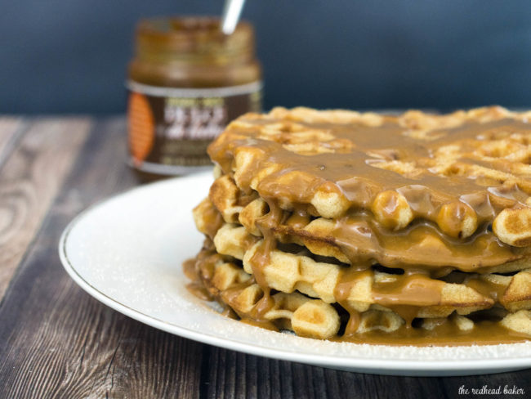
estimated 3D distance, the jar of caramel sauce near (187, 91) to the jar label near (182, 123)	0.8 in
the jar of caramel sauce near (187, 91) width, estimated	3.2 in
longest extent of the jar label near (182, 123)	3.3 in
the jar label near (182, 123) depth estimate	27.3 in
